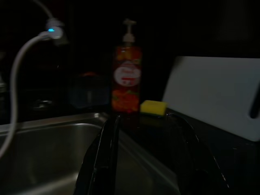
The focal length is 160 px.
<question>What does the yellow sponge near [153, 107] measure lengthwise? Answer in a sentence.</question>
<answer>Along its longest axis, the yellow sponge near [153, 107] measures 78 millimeters.</answer>
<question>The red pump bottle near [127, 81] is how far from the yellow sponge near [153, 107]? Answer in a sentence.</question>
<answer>The segment joining the yellow sponge near [153, 107] and the red pump bottle near [127, 81] has a length of 112 millimeters.</answer>
